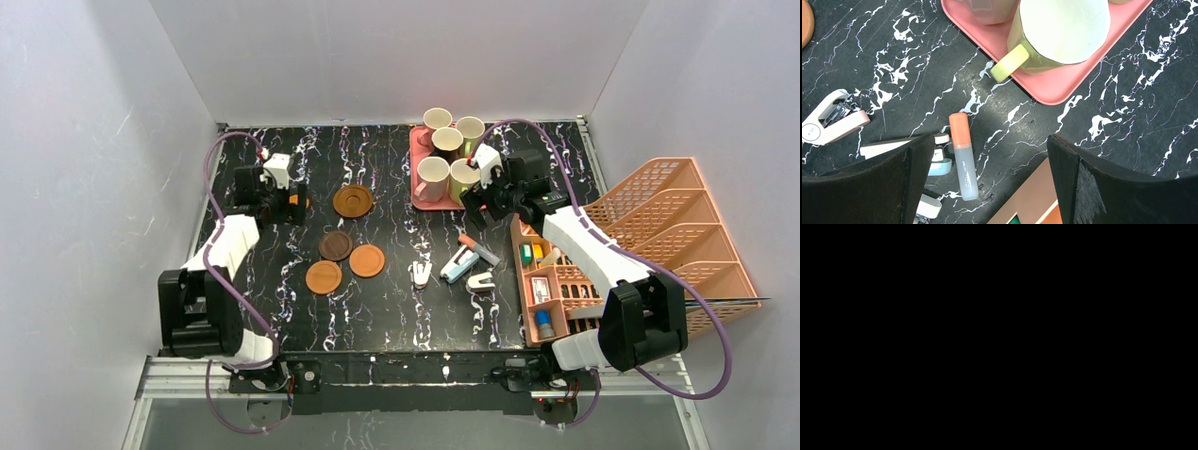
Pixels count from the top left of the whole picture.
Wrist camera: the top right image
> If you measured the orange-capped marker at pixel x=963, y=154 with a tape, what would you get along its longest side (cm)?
My estimate is 11.8 cm.
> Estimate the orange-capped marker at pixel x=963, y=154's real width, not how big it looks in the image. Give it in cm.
Looks like 2.3 cm.
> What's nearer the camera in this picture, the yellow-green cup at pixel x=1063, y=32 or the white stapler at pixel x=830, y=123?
The yellow-green cup is closer to the camera.
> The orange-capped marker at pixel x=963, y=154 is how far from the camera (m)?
0.264 m.
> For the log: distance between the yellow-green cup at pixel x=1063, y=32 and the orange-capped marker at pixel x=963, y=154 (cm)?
About 18.4 cm apart.
